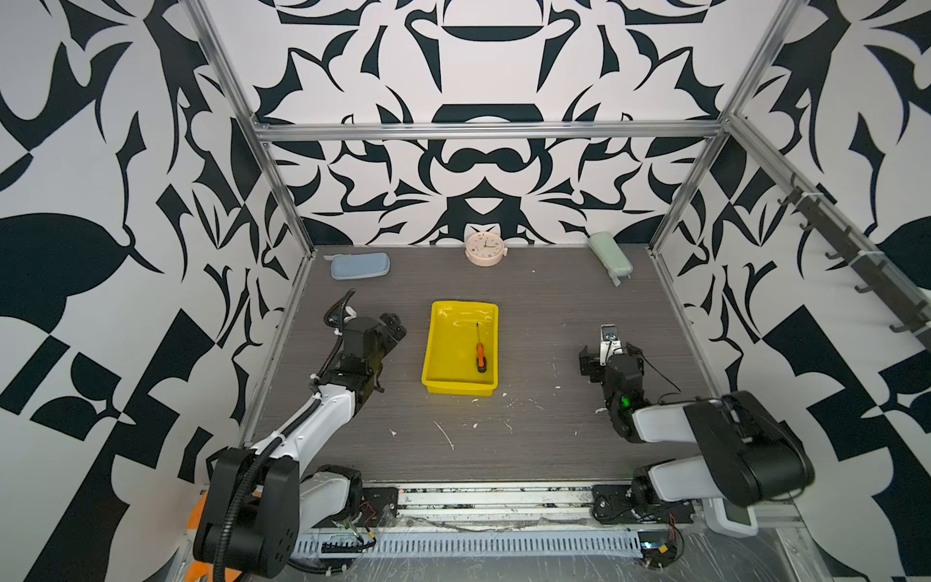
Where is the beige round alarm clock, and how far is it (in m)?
(484, 249), 1.199 m
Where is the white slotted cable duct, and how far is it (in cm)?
(454, 542), 71.8 cm
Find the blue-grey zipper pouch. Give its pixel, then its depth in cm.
(343, 266), 115.2 cm
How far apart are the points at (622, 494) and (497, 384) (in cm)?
33.6
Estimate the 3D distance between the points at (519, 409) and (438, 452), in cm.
21.5
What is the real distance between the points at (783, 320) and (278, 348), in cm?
124.3
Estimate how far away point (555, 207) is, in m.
1.169
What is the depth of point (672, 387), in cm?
77.4
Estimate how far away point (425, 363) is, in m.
0.892
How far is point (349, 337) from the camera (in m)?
0.661
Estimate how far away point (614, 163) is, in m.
1.052
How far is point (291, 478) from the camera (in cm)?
43.3
